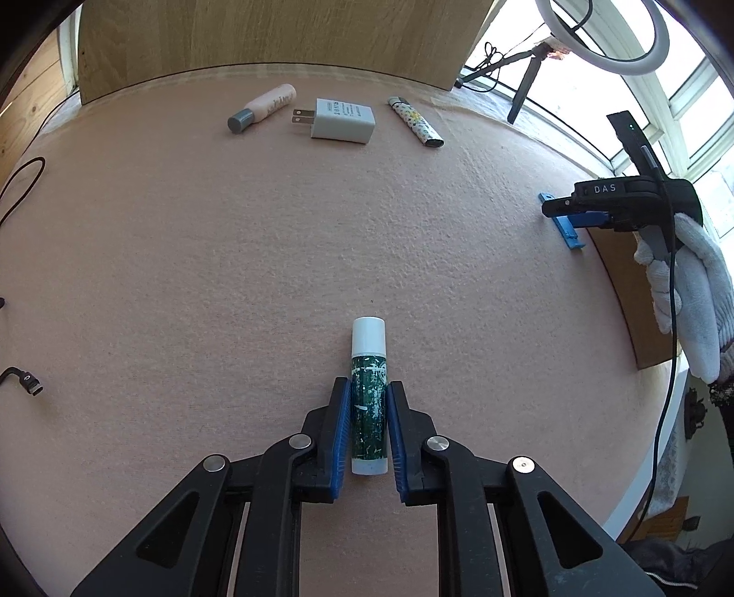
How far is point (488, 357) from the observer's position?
0.527ft

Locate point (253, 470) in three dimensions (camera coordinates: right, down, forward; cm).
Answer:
(-3.4, 4.6, 6.9)

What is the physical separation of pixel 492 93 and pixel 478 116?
0.248 metres

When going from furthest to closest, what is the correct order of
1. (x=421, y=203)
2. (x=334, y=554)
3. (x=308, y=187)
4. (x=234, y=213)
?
(x=421, y=203)
(x=308, y=187)
(x=234, y=213)
(x=334, y=554)

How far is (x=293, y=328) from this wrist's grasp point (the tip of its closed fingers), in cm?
4.5

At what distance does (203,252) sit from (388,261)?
0.105 m

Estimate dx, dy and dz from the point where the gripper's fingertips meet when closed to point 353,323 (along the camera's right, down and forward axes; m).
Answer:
(-0.007, -0.030, 0.002)

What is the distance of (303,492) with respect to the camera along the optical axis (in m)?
0.064

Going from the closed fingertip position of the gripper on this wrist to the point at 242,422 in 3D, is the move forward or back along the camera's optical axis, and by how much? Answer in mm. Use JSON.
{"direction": "back", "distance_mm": 22}

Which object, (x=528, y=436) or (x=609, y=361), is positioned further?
(x=609, y=361)

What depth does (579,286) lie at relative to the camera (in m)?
0.230

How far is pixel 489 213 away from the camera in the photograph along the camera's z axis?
216 mm

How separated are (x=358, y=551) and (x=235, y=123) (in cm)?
27.9

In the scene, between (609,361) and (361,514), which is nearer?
(361,514)

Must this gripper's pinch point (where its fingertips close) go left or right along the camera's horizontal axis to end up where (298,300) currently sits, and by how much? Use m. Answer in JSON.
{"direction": "left", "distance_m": 0.035}

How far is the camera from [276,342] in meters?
0.127

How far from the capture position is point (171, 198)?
0.441 feet

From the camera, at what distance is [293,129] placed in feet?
0.612

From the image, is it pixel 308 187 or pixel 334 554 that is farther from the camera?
pixel 308 187

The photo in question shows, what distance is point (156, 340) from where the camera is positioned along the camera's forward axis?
0.107 metres

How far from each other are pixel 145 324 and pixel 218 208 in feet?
0.260

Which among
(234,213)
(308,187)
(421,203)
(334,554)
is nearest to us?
(334,554)

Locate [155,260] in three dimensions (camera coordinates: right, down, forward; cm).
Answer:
(-11.6, -2.9, 12.0)

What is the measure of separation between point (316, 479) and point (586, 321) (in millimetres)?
271

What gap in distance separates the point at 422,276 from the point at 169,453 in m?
0.166

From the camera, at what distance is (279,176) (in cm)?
16.4

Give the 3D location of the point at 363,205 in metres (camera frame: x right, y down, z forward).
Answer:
(-0.003, -0.070, 0.174)
